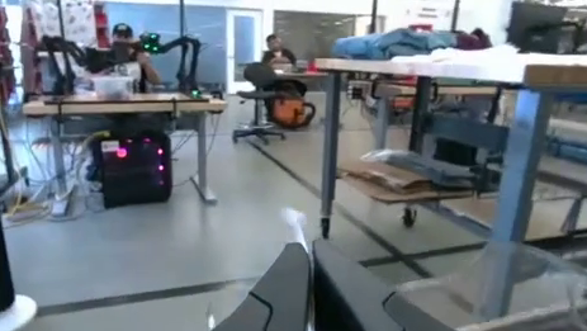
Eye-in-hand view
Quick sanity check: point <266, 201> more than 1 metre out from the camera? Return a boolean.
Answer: true
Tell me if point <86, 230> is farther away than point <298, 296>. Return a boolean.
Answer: true
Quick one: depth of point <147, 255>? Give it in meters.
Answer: 2.21 metres
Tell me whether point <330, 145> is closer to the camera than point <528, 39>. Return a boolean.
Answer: true
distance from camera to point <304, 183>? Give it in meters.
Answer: 3.58 metres
